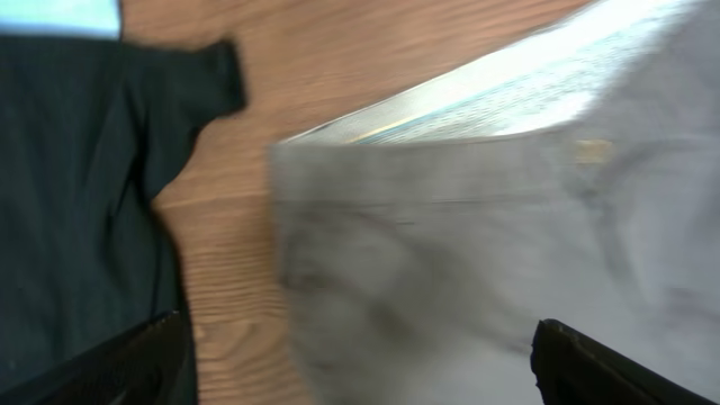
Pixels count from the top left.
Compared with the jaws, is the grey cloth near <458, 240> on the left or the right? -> right
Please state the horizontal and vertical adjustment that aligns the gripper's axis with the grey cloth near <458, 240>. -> right by 6 cm; down by 6 cm
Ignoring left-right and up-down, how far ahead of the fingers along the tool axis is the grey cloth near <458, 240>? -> 14 cm
